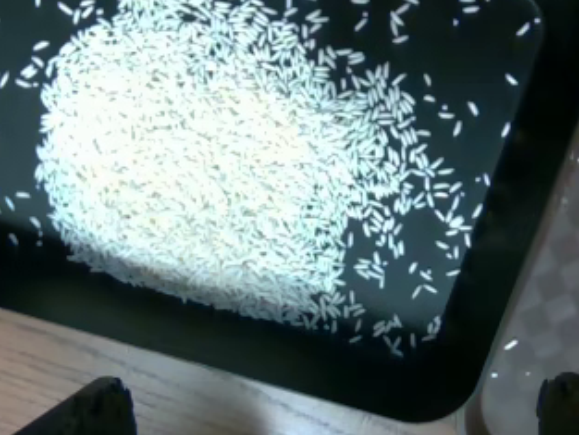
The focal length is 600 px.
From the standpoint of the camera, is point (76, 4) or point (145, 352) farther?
point (145, 352)

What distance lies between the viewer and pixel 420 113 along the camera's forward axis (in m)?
0.25

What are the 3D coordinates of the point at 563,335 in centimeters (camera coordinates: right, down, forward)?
(12.6, 5.4, 26.9)

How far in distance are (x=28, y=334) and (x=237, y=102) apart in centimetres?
14.4

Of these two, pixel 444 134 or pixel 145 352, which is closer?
pixel 444 134

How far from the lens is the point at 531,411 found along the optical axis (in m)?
0.28

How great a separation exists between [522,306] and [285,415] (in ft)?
0.40

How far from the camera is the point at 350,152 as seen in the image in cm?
25.5

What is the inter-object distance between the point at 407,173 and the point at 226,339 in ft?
0.34

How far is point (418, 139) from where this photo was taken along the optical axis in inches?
9.94

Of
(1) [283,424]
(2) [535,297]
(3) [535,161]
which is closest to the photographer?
(3) [535,161]

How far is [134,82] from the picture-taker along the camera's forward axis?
0.831ft

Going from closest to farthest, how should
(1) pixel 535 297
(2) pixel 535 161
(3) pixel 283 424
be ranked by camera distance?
(2) pixel 535 161 → (1) pixel 535 297 → (3) pixel 283 424

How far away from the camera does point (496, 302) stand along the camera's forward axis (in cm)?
24.3

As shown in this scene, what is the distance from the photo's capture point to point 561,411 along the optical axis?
0.264 ft

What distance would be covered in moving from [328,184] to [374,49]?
0.06 meters

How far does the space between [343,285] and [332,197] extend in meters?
0.04

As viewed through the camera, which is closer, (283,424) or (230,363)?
(230,363)

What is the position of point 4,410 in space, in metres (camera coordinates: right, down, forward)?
(-0.133, 0.090, 0.293)

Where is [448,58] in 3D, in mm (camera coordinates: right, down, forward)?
(67, -67, 245)

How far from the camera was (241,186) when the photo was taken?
0.26 meters

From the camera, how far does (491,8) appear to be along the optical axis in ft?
0.79

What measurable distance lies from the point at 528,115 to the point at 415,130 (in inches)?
1.90
